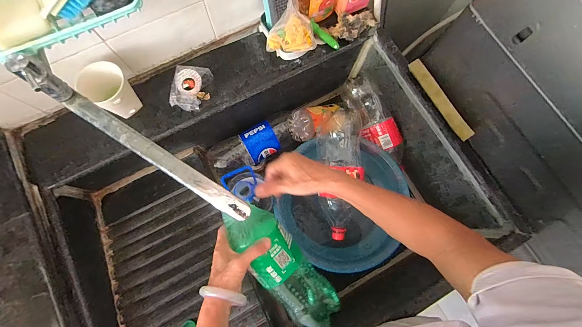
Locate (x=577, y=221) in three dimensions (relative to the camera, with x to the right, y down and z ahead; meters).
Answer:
(0.506, 0.104, 0.465)

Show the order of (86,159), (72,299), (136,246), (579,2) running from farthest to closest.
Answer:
(136,246)
(86,159)
(72,299)
(579,2)

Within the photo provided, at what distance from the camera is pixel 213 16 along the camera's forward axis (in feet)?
1.804

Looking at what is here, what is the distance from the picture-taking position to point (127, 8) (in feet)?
1.105

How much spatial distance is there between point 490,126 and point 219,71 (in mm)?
585

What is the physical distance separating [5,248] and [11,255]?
0.017 metres

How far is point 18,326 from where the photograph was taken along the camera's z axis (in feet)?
1.451

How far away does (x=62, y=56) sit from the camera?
46.1 cm

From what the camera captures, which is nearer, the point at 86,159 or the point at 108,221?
the point at 86,159

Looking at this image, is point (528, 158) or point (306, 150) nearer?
point (528, 158)

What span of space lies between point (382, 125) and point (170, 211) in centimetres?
60.2

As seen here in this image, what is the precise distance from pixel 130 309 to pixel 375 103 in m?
0.769

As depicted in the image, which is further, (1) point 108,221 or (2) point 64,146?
(1) point 108,221

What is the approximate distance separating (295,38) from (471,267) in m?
0.516

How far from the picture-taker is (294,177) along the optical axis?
1.277 ft

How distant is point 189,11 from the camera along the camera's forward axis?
514 millimetres

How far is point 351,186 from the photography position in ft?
1.230

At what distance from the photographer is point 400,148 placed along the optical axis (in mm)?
787

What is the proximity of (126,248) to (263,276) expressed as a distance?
1.332ft

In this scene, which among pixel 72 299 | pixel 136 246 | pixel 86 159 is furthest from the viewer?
pixel 136 246

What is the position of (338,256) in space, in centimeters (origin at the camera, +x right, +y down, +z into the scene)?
(12.3, 24.2, 67.0)

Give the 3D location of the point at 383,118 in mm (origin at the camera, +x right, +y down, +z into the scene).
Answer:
(255, -123, 716)

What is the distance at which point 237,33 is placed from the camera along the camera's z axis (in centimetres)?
62.3
